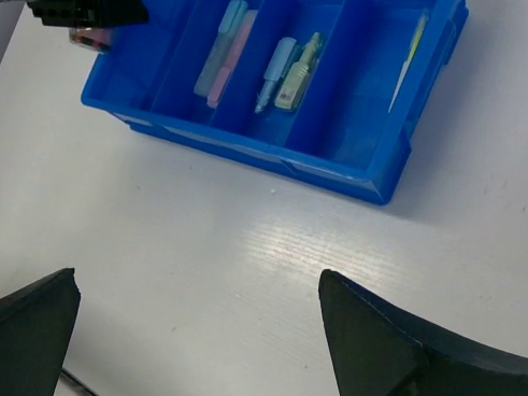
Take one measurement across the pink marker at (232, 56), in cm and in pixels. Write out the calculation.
Actual size: about 11.7 cm
Edges: (210, 105), (254, 10)
Apparent size = sqrt((254 - 210)^2 + (105 - 10)^2) = 105 px
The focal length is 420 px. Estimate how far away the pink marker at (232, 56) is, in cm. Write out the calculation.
Distance = focal length * actual size / apparent size = 420 * 11.7 / 105 = 46.8 cm
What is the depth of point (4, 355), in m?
0.10
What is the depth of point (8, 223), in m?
0.64
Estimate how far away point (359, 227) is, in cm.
37.2
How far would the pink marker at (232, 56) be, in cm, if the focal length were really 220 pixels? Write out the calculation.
Distance = focal length * actual size / apparent size = 220 * 11.7 / 105 = 24.5 cm
